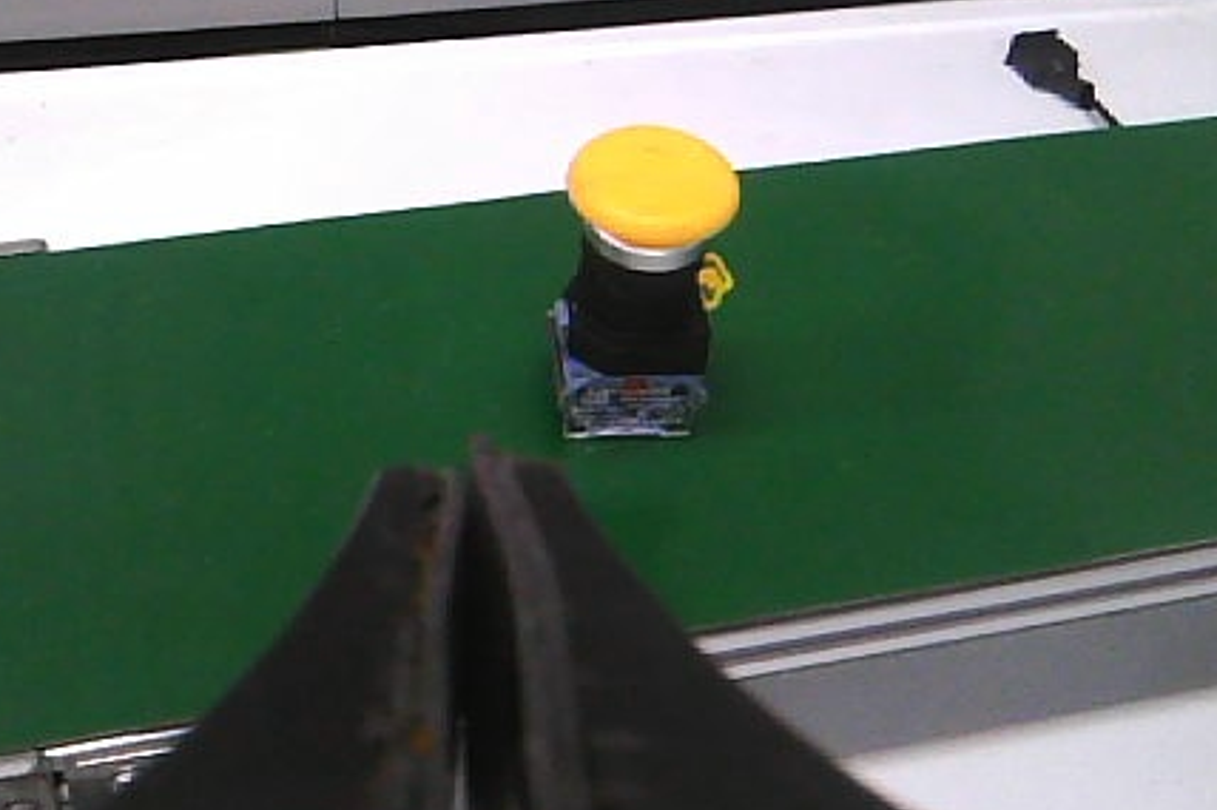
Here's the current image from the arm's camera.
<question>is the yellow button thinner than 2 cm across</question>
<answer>No</answer>
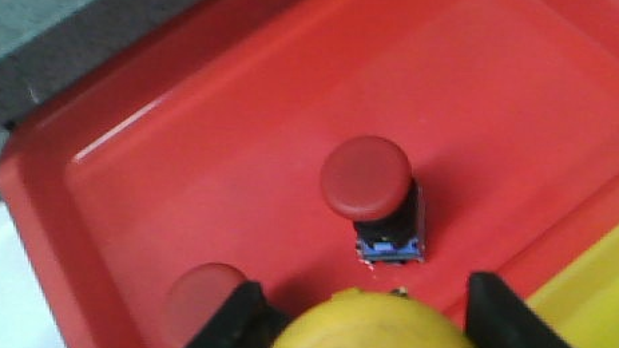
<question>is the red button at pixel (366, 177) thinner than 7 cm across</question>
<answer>Yes</answer>
